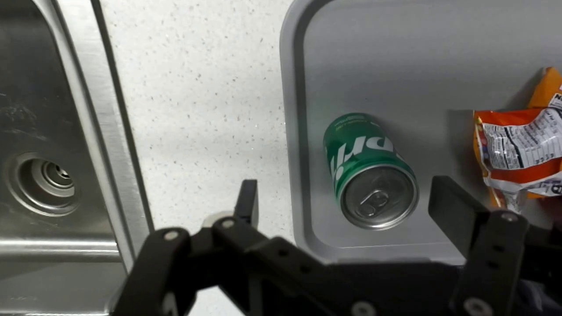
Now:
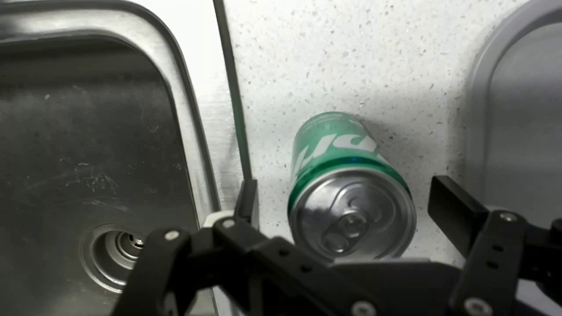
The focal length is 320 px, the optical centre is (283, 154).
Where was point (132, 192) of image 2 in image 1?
[50, 123]
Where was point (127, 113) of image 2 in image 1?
[39, 49]
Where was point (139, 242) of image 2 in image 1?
[65, 173]
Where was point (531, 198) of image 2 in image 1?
hidden
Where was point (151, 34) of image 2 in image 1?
out of view
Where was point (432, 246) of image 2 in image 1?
[274, 171]
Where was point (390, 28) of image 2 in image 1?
out of view
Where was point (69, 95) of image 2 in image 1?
out of view
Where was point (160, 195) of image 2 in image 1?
[76, 127]
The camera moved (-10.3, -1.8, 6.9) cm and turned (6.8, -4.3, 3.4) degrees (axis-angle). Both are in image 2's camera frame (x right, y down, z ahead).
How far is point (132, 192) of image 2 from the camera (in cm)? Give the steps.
Same point in image 1: (50, 123)
Lens distortion: small
Without the rotation = (50, 123) rotated by (-6.8, 4.3, -3.4) degrees = (85, 174)
Disparity in x = 85 - 132 = -47 px
Pixels from centre = 85 - 283 = -198 px
Depth = (focal length · move right - pixels from centre · move ahead) / disparity = (320 · (-10.3) - (-198) · 6.9) / (-47) = (-3296 - (-1366.2)) / (-47) = -1929.8 / (-47) = 41.1 cm
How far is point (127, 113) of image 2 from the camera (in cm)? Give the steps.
Same point in image 1: (39, 49)
Lens distortion: small
Without the rotation = (39, 49) rotated by (-6.8, 4.3, -3.4) degrees = (77, 107)
Disparity in x = 77 - 127 = -50 px
Pixels from centre = 77 - 283 = -206 px
Depth = (focal length · move right - pixels from centre · move ahead) / disparity = (320 · (-10.3) - (-206) · 6.9) / (-50) = (-3296 - (-1421.4)) / (-50) = -1874.6 / (-50) = 37.5 cm
